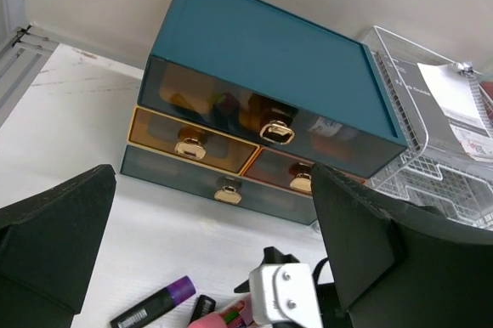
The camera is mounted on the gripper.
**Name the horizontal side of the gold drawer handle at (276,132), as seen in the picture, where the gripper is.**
left

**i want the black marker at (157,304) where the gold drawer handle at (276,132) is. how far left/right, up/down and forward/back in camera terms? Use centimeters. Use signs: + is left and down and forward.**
[-14.0, -20.6, -0.9]

